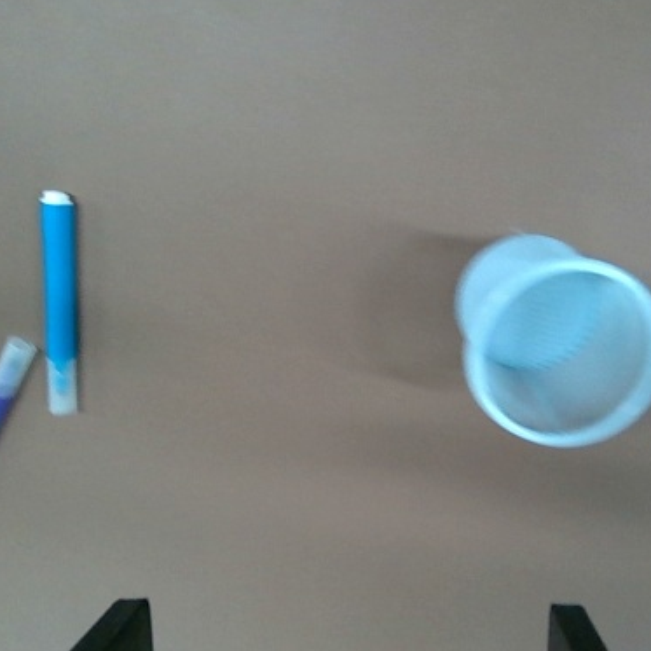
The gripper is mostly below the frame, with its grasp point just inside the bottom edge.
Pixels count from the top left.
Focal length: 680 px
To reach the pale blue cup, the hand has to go right.
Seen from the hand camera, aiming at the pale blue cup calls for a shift up.
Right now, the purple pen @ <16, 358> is 33 cm from the gripper tips.
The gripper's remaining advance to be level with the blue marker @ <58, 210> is 22 cm.
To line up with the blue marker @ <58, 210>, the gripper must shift left.
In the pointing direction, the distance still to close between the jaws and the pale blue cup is 24 cm.
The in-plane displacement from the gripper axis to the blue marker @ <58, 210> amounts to 18 cm left and 13 cm up.
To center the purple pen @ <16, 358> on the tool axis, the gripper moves 22 cm left and 4 cm up.
